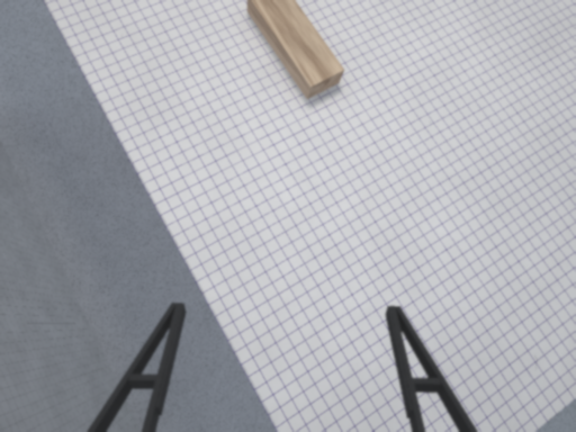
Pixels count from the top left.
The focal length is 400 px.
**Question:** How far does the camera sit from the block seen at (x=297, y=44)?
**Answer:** 13.0 inches

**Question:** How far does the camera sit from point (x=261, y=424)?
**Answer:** 42.9 inches

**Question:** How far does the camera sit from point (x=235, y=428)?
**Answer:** 42.5 inches

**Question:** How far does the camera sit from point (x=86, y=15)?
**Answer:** 13.3 inches

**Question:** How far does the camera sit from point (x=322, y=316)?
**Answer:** 11.7 inches

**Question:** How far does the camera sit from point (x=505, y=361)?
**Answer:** 11.9 inches

